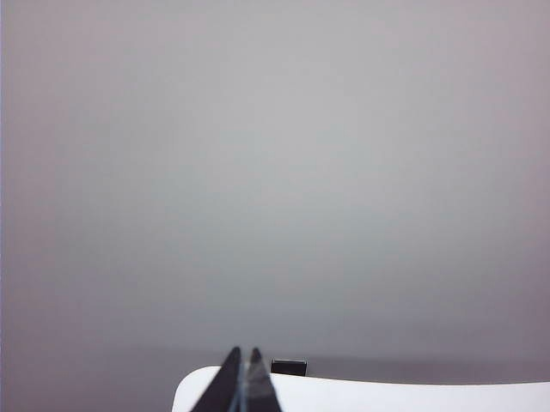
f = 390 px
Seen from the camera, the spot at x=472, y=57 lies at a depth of 72 centimetres.
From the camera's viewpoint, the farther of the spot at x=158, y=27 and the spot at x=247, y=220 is the spot at x=247, y=220.
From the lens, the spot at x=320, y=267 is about 86 centimetres away.
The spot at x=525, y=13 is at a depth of 70 centimetres.
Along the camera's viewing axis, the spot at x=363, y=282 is 88 centimetres out.
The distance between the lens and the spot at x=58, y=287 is 84 centimetres.
